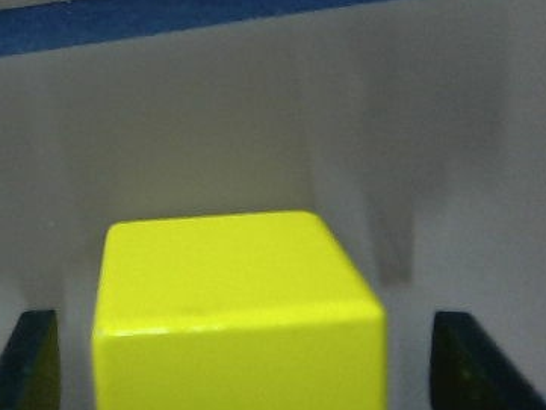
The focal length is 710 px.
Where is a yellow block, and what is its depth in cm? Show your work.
Pixel: (239, 336)
Edge pixels: (93, 341), (386, 341)
Span in the image = 386 - 93 = 293 px
Physical span: about 5.0 cm
Distance = focal length * physical span / span in the image = 710 * 5.0 / 293 = 12.1 cm
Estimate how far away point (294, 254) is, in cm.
14.4
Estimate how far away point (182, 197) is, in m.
0.173
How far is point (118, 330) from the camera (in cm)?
11.9
